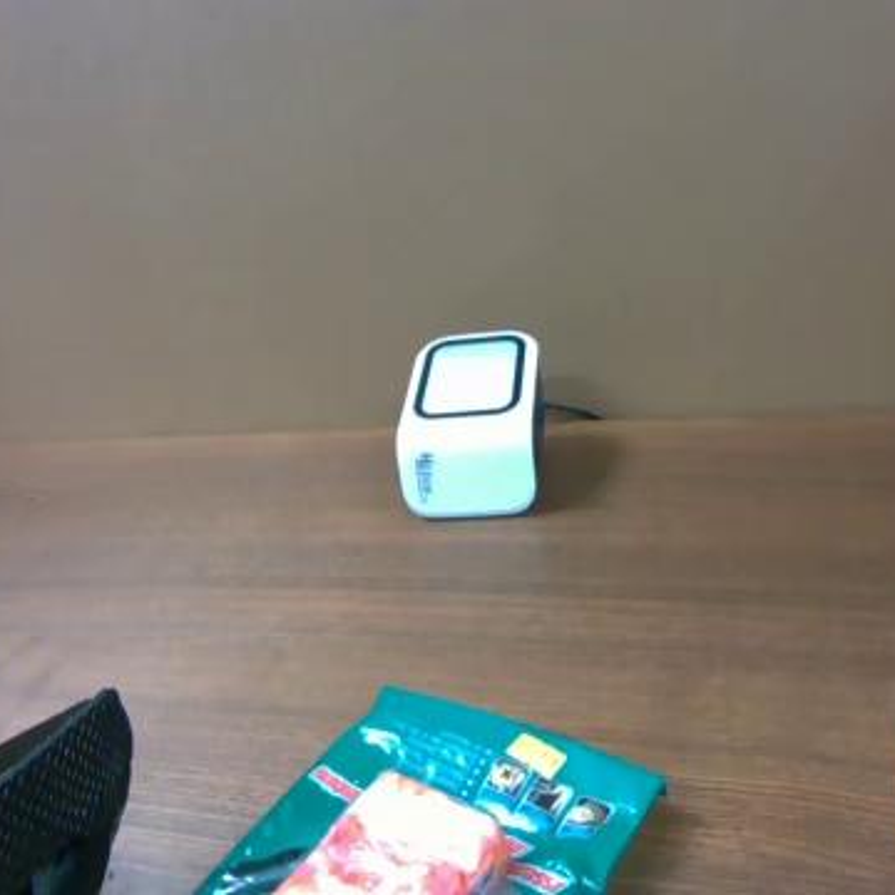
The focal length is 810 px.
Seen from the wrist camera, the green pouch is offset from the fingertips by 17mm right.
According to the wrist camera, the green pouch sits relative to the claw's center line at 168mm down.
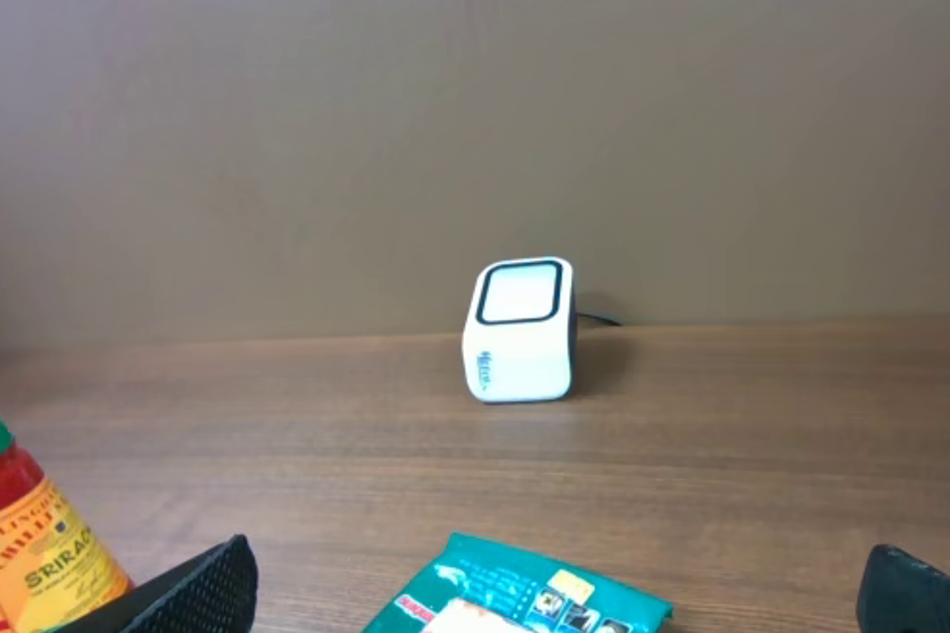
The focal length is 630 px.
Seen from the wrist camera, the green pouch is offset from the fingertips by 17mm right.
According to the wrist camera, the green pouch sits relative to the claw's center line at 167mm down.
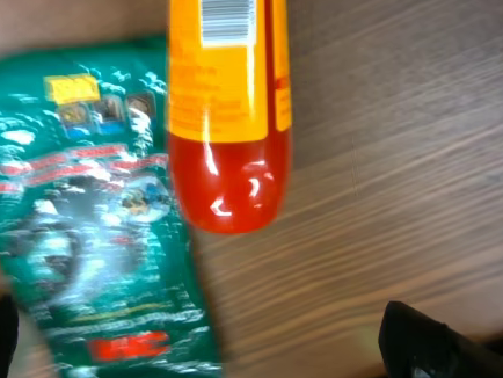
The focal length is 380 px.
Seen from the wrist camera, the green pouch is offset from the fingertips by 82mm left.
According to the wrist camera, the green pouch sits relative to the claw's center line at 18mm up.
